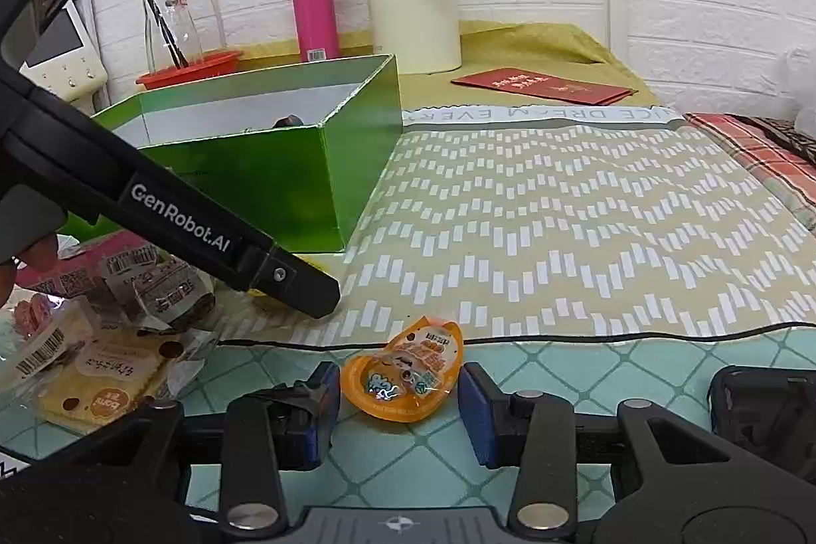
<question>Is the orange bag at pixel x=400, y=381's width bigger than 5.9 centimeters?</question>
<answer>no</answer>
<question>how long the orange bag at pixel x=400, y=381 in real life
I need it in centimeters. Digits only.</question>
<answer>4.0</answer>
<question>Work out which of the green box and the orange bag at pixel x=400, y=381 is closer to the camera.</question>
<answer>orange bag</answer>
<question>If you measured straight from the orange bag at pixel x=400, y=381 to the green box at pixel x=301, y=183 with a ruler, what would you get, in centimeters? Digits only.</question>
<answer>12.8</answer>
